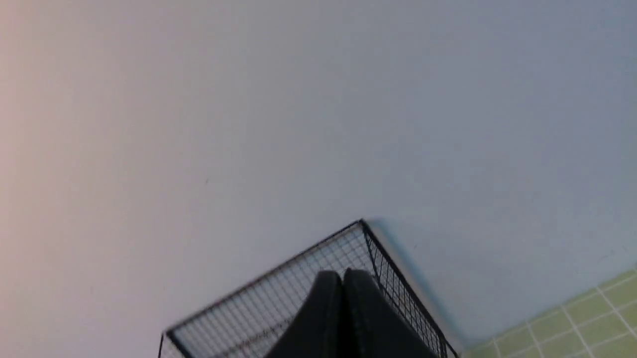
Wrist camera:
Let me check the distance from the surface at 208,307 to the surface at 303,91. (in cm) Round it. 34cm
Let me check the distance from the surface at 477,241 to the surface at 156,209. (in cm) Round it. 43cm
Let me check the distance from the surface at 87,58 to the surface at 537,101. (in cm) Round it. 54cm
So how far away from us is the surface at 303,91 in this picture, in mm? 544mm
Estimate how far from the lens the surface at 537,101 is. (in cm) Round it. 53cm
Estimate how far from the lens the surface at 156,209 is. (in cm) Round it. 61cm
